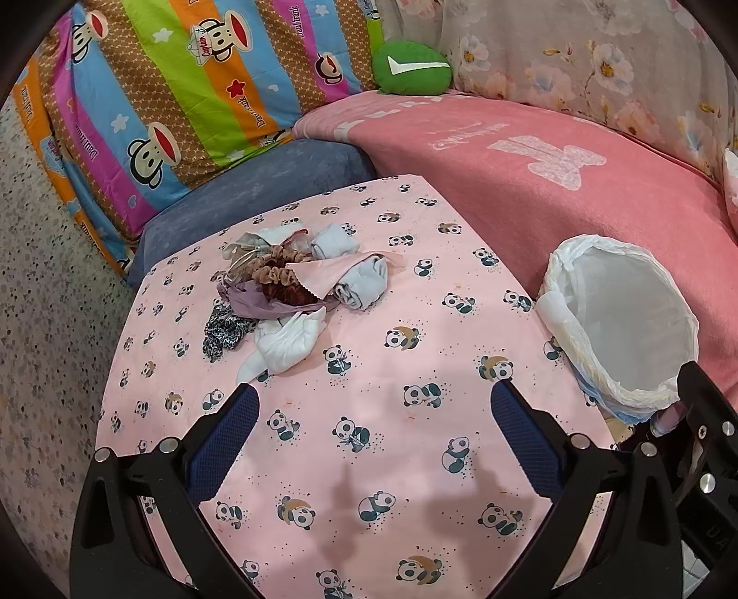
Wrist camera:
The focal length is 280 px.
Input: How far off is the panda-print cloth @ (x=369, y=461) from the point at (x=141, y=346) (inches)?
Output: approximately 16 inches
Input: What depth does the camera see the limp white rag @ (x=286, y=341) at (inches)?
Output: approximately 11 inches
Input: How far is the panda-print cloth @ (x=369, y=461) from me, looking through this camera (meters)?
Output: approximately 0.21 meters
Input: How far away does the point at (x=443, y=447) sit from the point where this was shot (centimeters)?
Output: approximately 21 centimeters
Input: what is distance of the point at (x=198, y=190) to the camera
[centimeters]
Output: approximately 78 centimeters
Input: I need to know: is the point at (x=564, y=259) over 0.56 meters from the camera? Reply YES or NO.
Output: NO
